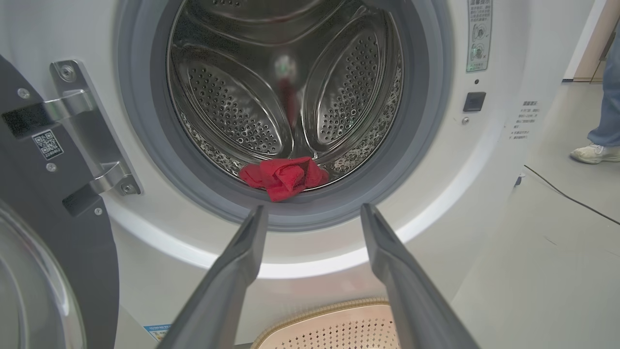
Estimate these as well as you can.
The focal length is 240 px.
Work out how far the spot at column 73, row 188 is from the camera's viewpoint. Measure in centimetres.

19

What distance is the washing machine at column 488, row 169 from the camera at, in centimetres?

29

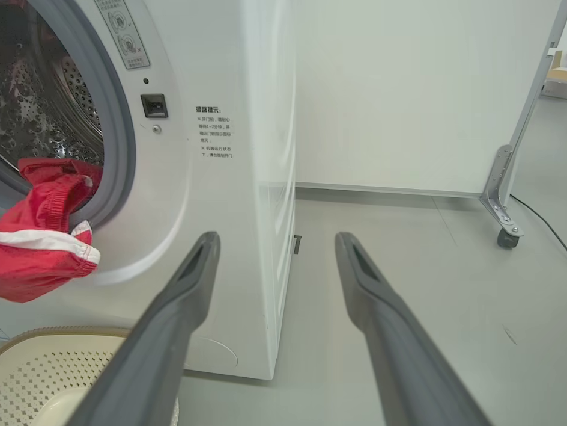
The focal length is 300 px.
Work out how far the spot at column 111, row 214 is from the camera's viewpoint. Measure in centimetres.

33

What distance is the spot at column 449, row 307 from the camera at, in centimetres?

63

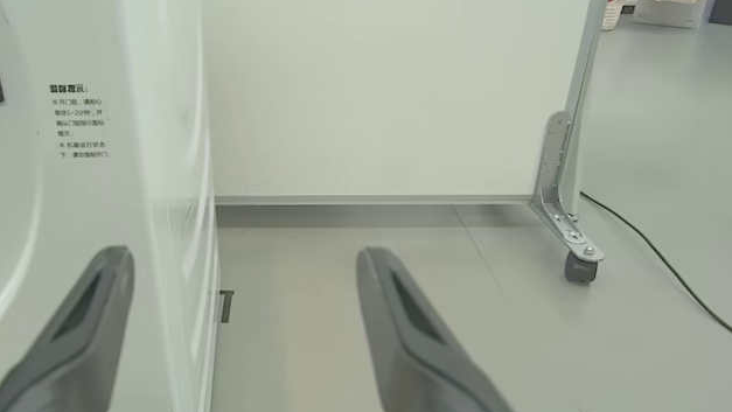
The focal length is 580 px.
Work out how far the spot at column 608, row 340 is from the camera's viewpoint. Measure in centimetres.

86

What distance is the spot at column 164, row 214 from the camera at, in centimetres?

37

